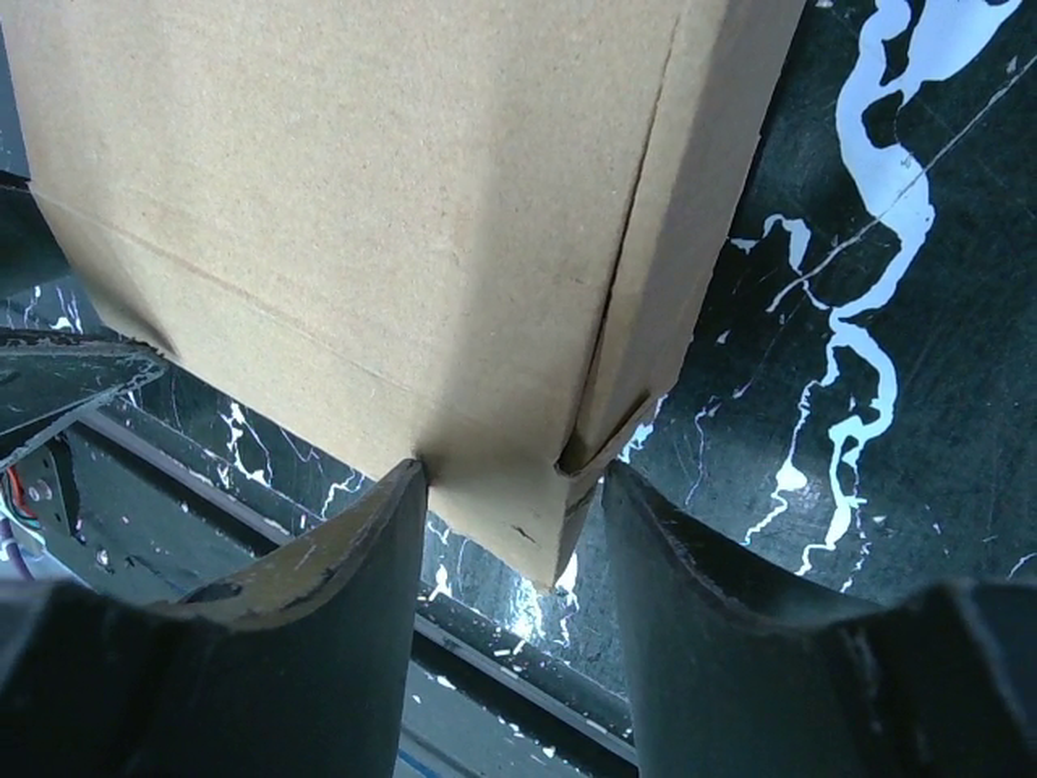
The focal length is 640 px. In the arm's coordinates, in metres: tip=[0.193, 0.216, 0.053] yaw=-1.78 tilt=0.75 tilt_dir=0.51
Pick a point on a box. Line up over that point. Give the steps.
Box: at (423, 227)
Spot straight below the gripper: (517, 478)
Offset right in the image ~ -0.005 m
Offset up in the image ~ 0.058 m
Image right, in the arm's axes = (cos(yaw), sin(yaw)) = (cos(-1.78), sin(-1.78)) = (-0.208, -0.978)
Image up, in the arm's axes = (-sin(yaw), cos(yaw)) = (0.978, -0.208)
Move = offset right * image right + offset up * image up = -0.005 * (-0.208, -0.978) + 0.058 * (0.978, -0.208) = (0.058, -0.007) m
Target = tip + move = (0.193, 0.216) + (0.058, -0.007) = (0.251, 0.209) m
Length of the move = sqrt(0.058**2 + (-0.007)**2) = 0.058 m
Lined up before moving (within 0.02 m)? 0.058 >= 0.02, so no
